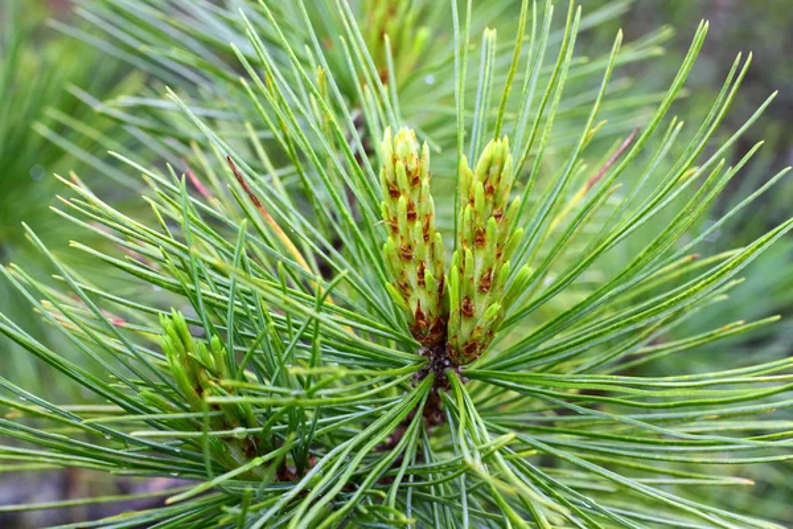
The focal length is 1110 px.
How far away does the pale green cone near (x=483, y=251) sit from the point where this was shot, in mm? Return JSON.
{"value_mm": 222}
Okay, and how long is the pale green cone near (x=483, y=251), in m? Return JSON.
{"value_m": 0.045}
